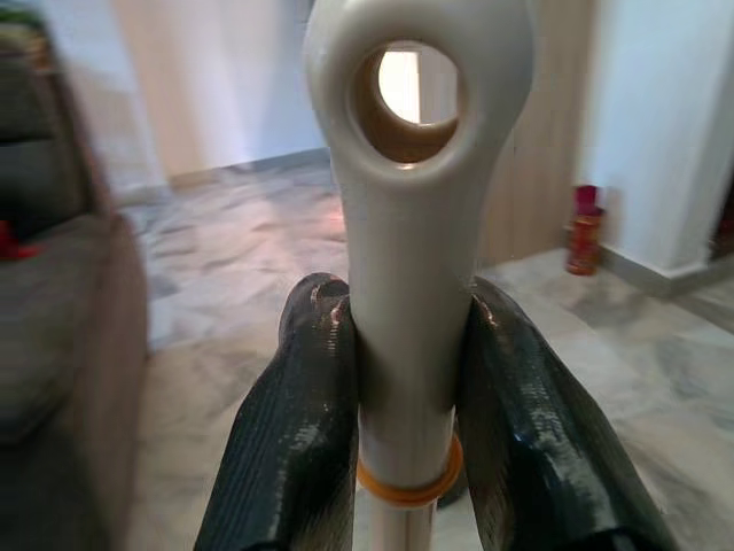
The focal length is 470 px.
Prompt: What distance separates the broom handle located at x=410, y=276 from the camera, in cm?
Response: 6.9 cm

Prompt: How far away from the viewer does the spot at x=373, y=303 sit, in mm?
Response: 74 mm

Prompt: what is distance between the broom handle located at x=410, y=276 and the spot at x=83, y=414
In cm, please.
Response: 86.2 cm

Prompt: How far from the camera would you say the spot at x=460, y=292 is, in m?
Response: 0.074 m

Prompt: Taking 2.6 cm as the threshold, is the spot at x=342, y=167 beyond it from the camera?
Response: Yes

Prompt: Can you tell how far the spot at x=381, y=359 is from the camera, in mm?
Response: 79 mm

